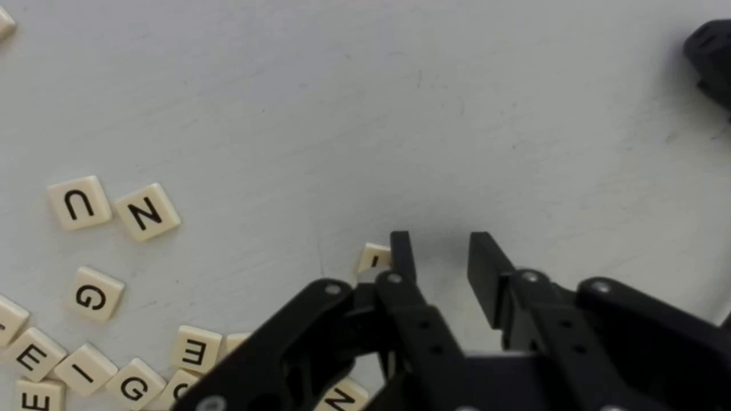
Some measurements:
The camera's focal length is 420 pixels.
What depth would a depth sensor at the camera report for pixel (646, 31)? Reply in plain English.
Estimated at 16.1 cm.
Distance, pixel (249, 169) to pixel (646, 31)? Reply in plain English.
Around 16.3 cm, point to point.
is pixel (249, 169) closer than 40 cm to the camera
yes
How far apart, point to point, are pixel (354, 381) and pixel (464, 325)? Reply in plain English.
It comes to 5.6 cm.
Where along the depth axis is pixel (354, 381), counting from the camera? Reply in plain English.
Somewhere near 19.1 cm.
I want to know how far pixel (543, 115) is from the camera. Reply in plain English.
Roughly 16.7 cm.
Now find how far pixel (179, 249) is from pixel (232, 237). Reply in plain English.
Somewhere around 2.3 cm.
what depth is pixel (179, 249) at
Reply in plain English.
That's 17.5 cm.
